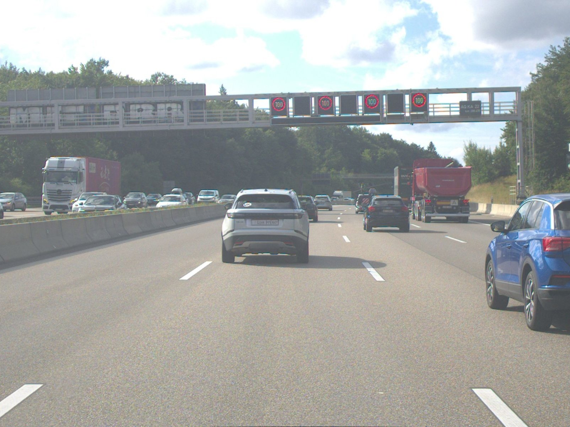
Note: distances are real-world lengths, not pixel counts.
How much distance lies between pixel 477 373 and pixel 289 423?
2.71 metres

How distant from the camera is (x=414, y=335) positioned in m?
13.4

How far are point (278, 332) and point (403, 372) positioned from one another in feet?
11.0

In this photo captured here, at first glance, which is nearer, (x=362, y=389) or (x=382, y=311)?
(x=362, y=389)

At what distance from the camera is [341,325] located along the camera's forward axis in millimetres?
14264

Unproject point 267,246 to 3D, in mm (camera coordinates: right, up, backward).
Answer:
(-368, -661, -24807)

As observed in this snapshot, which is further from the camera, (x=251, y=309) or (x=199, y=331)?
(x=251, y=309)

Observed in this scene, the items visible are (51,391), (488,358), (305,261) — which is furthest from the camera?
(305,261)

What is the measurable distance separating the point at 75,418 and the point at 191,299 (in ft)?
30.5

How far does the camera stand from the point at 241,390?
9606 mm

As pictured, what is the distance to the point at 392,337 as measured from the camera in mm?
12971

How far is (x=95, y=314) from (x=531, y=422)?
8.25 m

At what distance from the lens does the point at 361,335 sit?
13.4m

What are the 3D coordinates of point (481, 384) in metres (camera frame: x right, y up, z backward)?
(1.61, -1.39, -9.95)

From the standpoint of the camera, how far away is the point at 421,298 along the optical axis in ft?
58.7

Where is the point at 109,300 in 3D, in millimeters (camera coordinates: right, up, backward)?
(-2506, -1231, -17467)

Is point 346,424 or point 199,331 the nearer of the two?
point 346,424

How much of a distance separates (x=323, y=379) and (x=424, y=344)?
8.69 ft

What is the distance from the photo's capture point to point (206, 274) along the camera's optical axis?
23033 millimetres

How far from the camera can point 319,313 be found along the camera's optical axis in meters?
15.7

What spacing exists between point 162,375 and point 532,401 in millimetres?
3108

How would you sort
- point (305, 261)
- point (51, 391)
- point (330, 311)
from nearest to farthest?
point (51, 391)
point (330, 311)
point (305, 261)

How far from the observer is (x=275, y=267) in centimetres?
2541
